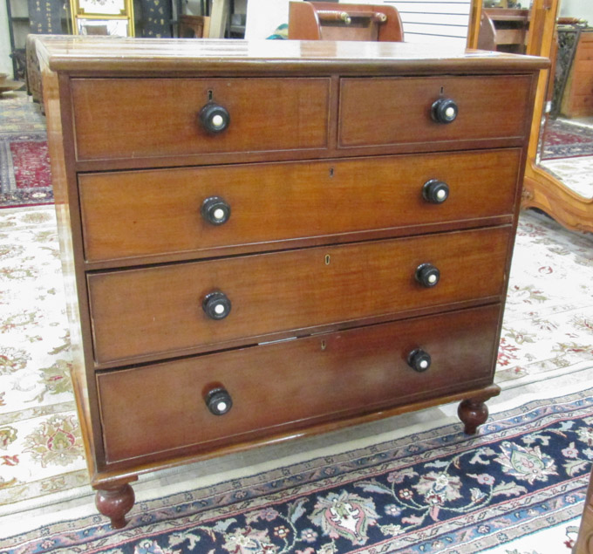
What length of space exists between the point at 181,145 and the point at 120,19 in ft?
18.9

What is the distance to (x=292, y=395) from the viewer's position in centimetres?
133

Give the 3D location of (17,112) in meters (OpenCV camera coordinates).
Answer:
(-2.23, -1.31, 5.20)

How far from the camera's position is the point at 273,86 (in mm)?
1074

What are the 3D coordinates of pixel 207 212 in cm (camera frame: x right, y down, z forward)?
(-15, -11, 109)

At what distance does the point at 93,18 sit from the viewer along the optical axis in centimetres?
608

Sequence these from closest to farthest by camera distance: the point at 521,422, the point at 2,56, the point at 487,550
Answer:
the point at 487,550, the point at 521,422, the point at 2,56

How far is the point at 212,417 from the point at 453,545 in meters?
0.53

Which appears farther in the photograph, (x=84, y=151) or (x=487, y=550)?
(x=487, y=550)

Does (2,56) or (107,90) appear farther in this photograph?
(2,56)

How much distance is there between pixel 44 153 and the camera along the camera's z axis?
4051 mm

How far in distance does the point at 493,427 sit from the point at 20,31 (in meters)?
6.77

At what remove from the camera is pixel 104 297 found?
1.09m

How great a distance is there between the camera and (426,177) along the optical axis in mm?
1268

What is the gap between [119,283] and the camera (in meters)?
1.09

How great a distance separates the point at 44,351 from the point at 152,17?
555 cm

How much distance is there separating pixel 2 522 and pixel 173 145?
2.73ft

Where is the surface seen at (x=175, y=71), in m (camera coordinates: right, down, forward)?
(-0.19, -0.32, 1.00)

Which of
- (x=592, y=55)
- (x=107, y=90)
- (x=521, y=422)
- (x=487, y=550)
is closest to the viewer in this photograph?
(x=107, y=90)

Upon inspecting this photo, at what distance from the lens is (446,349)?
1451 millimetres

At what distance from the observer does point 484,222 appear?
1366 mm

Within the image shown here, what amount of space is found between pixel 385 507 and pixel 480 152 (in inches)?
29.7

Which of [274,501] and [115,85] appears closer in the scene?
[115,85]
